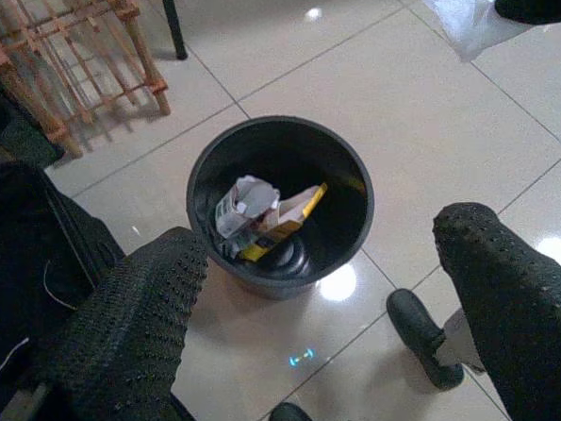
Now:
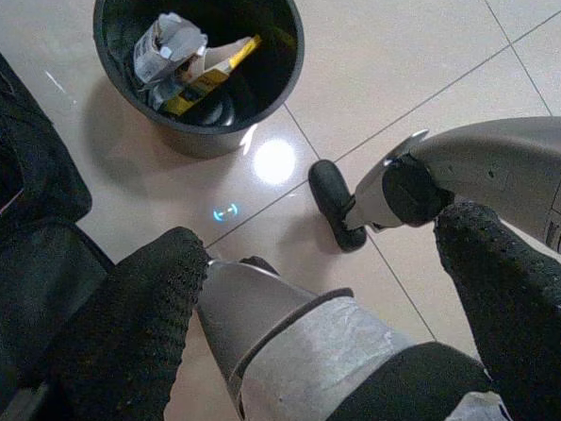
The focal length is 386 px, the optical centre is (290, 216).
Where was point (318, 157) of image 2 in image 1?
[394, 286]
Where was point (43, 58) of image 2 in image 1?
[136, 223]
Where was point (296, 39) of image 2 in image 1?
[364, 184]
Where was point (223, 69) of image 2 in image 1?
[297, 218]
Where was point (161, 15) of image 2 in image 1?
[239, 179]
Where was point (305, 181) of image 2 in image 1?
[385, 313]
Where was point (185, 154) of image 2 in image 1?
[261, 297]
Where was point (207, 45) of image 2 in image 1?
[280, 198]
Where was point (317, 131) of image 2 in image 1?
[388, 260]
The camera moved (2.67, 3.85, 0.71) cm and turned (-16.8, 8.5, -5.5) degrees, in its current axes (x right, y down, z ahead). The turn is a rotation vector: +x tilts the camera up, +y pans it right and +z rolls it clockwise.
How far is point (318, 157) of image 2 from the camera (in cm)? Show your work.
In image 1: (394, 286)
Lens distortion: small
Corrected for the turn = (394, 286) rotated by (16.8, -8.5, 5.5) degrees = (332, 178)
Parallax in y = 178 − 157 = 21 px
Pixels from centre = 178 − 216 = -38 px
Depth = (focal length × move down − pixels from centre × move ahead) / parallax = (386 × 3.85 − (-38) × 0.71) / 21 = (1486.1 − (-26.98)) / 21 = 1513.08 / 21 = 72.1 cm
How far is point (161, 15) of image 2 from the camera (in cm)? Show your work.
In image 1: (239, 179)
Lens distortion: small
Corrected for the turn = (239, 179) rotated by (16.8, -8.5, 5.5) degrees = (182, 46)
Parallax in y = 46 − 15 = 31 px
Pixels from centre = 46 − 216 = -170 px
Depth = (focal length × move down − pixels from centre × move ahead) / parallax = (386 × 3.85 − (-170) × 0.71) / 31 = (1486.1 − (-120.7)) / 31 = 1606.8 / 31 = 51.8 cm
